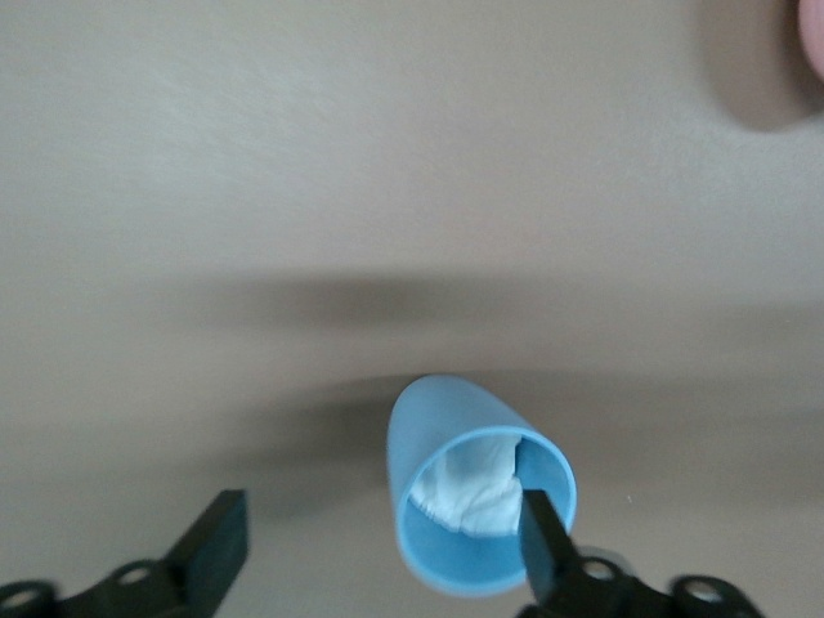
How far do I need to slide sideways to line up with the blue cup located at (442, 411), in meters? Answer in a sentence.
Compared with the fingertips, the blue cup located at (442, 411) sits off to the side by 0.023 meters right.
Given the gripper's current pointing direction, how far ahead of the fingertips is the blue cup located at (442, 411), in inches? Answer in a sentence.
Counting only the direction the gripper points, the blue cup located at (442, 411) is ahead of the jaw tips by 3.3 inches.
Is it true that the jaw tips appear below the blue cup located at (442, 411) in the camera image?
Yes.
